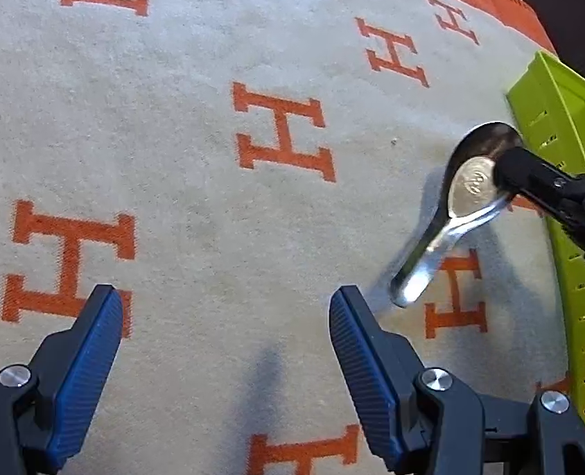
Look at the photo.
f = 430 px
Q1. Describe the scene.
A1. A pale cloth printed with orange H shapes covers the surface. Two dark gripper fingers reach in from the bottom, and a shiny metal spoon is near a black piece on the right. Part of a bright green container shows at the right edge.

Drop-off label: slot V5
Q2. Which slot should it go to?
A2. Slot V5

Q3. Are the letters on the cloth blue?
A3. No, the H-shaped letters on the cloth are orange.

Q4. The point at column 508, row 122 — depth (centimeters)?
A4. 28.3

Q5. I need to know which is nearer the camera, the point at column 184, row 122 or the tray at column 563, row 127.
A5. point at column 184, row 122

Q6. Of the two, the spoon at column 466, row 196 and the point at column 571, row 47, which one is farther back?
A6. point at column 571, row 47

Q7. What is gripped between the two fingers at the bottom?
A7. Nothing, they are open.

